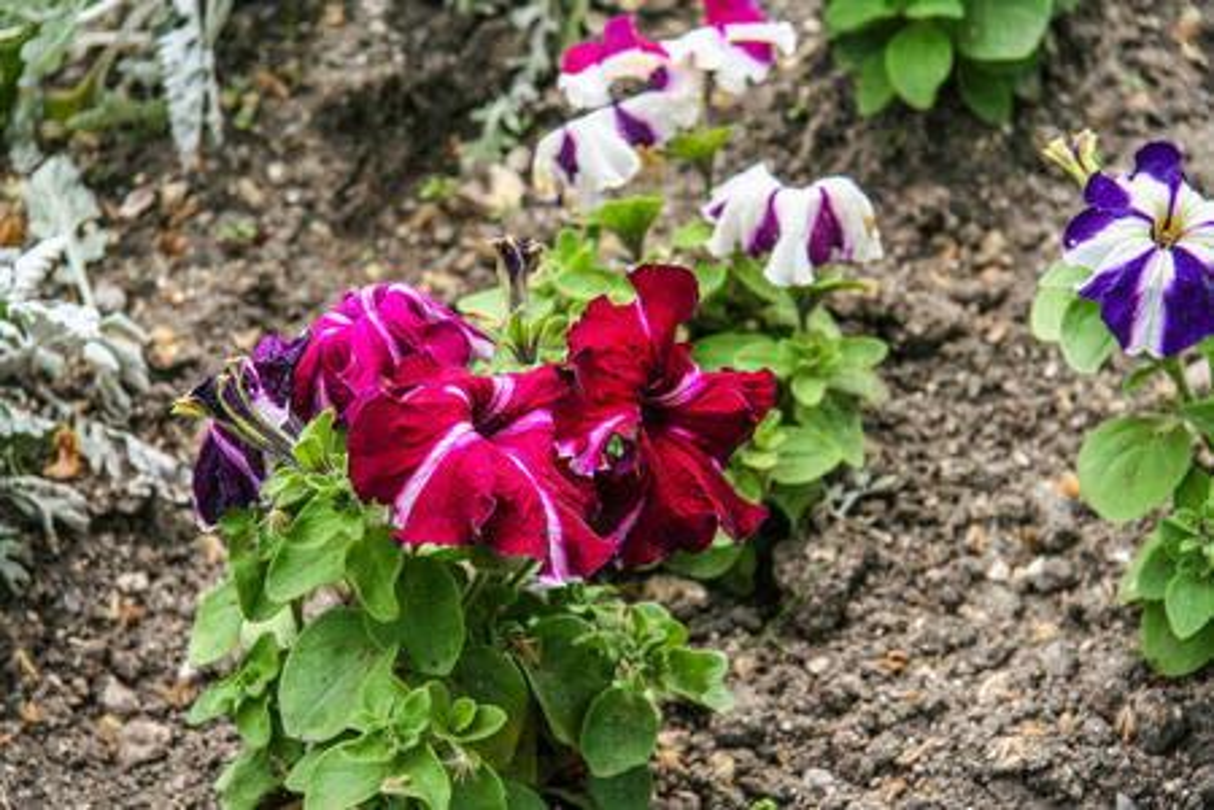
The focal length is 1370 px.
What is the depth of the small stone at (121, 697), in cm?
264.1
